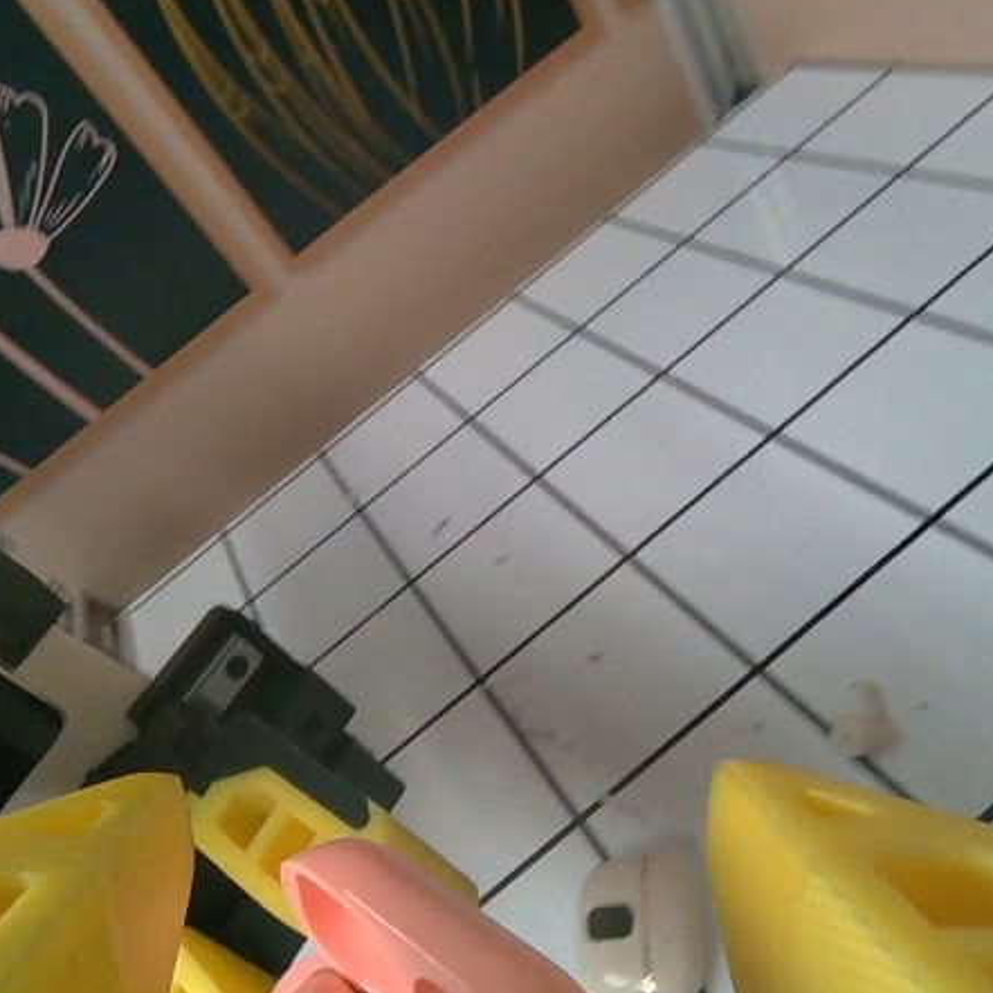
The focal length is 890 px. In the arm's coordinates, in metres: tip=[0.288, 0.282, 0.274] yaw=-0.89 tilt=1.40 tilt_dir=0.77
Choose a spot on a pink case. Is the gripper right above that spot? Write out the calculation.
Pink case: at (396, 937)
Spot straight below the gripper: (582, 955)
Error right in the picture ≈ -0.022 m
Error up in the picture ≈ 0.004 m
Picture right, in the arm's axes = (cos(yaw), sin(yaw)) = (cos(-0.89), sin(-0.89)) = (0.629, -0.777)
Picture up, in the arm's axes = (-sin(yaw), cos(yaw)) = (0.777, 0.629)
Move = error right × picture right + error up × picture up = -0.022 × (0.629, -0.777) + 0.004 × (0.777, 0.629) = (-0.011, 0.020) m
Goal = tip + move = (0.288, 0.282) + (-0.011, 0.020) = (0.277, 0.302) m
Distance to move = √((-0.011)² + 0.020²) = 0.023 m
Lined up (within 0.02 m)? 0.023 ≥ 0.02, so no
